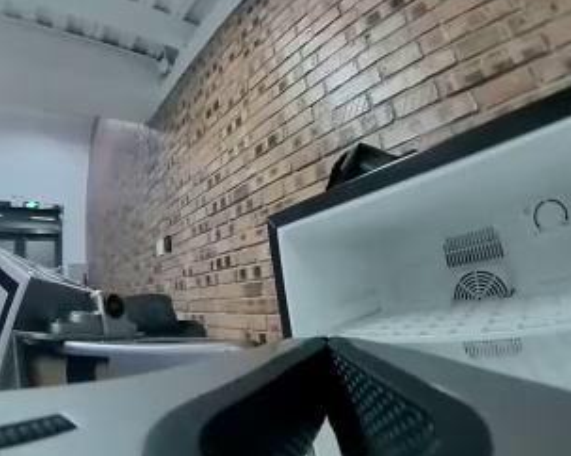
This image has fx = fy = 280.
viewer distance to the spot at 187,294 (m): 1.51
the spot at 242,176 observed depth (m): 1.10
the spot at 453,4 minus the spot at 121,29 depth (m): -1.04
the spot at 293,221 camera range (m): 0.37
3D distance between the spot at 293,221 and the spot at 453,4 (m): 0.64
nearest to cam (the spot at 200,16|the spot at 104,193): spot at 200,16
